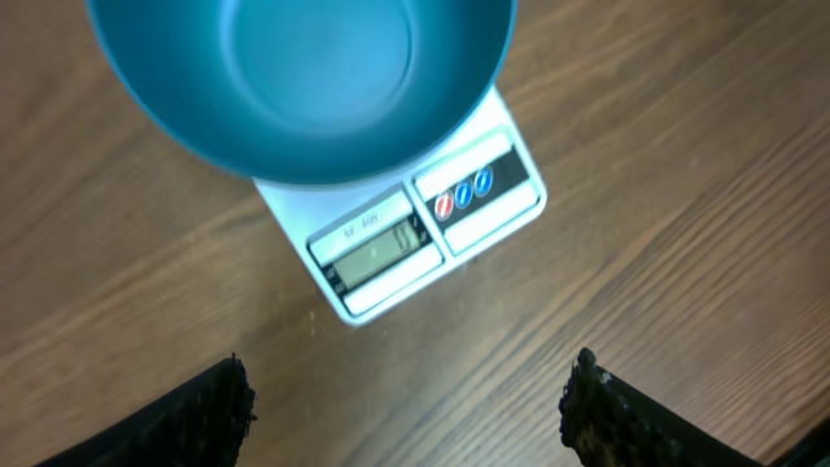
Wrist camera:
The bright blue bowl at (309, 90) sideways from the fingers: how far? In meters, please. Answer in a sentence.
The left/right displacement of the bright blue bowl at (309, 90) relative to the tool tip is 0.059 m left.
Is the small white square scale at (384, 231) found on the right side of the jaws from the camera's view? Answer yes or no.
no
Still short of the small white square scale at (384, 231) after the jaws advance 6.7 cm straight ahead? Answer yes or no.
yes
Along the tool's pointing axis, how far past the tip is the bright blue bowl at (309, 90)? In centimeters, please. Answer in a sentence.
Looking down the gripper's axis, the fingertips are behind the bright blue bowl at (309, 90) by 17.3 cm.
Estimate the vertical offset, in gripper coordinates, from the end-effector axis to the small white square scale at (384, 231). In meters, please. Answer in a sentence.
The gripper's vertical error to the small white square scale at (384, 231), expressed in its own frame, is 0.039 m down.
